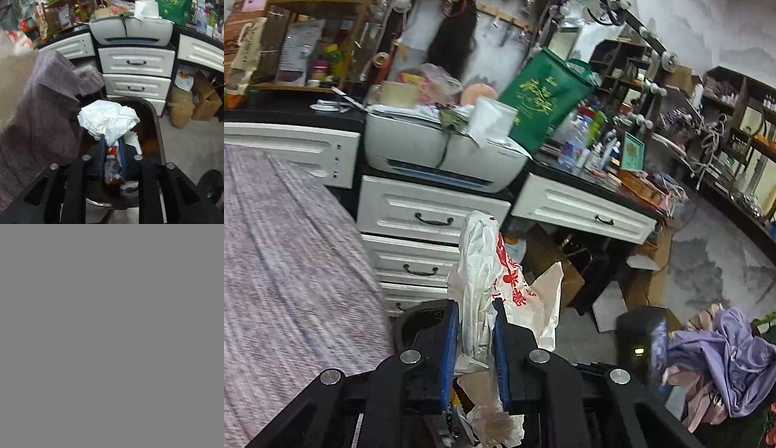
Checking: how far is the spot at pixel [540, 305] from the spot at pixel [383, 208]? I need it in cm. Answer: 62.7 centimetres
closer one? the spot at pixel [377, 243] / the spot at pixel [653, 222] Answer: the spot at pixel [377, 243]
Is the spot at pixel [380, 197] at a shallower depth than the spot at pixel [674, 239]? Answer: yes
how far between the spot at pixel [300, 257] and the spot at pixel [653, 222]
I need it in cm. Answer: 132.2 centimetres
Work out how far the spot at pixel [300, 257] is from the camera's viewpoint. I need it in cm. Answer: 20.0 centimetres
